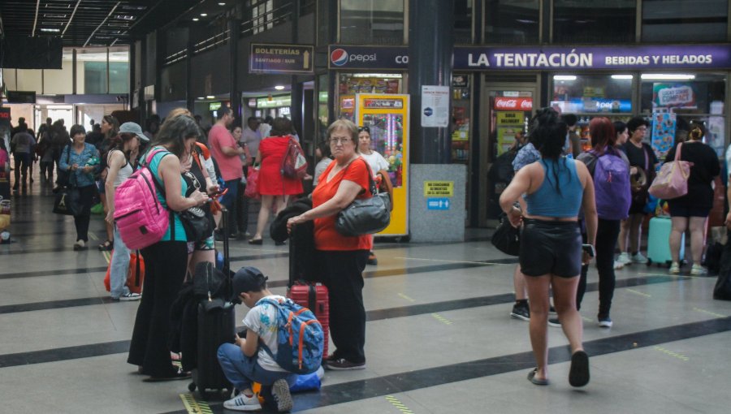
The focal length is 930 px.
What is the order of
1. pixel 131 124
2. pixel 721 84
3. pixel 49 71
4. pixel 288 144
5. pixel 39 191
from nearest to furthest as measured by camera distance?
pixel 131 124 → pixel 288 144 → pixel 721 84 → pixel 39 191 → pixel 49 71

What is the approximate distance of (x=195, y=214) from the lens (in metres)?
5.80

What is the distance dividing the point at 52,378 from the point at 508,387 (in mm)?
2816

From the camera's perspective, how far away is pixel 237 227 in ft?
45.2

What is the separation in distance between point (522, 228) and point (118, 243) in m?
4.07

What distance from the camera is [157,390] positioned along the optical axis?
553cm

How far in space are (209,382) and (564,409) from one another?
2015mm

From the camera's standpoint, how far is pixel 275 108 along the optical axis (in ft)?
81.6

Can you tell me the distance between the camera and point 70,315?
25.3 feet

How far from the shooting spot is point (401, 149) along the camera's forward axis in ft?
41.2

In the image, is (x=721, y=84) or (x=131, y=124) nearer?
(x=131, y=124)

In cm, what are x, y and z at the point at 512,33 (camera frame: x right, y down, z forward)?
(234, -276, 1474)

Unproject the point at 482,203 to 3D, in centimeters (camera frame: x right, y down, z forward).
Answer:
(188, -6, 1491)

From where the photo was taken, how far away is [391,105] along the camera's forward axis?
12.4 m

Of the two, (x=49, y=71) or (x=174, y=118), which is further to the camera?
(x=49, y=71)

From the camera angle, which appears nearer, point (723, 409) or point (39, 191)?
point (723, 409)

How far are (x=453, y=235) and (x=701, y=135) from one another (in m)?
3.83

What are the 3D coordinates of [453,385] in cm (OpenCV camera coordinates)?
(54, 109, 565)

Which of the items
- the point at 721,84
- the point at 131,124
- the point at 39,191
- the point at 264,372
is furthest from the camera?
the point at 39,191

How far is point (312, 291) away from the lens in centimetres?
586

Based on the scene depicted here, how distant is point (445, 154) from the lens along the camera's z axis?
41.8 feet

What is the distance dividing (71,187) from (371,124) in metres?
3.99

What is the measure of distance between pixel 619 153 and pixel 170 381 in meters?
4.19
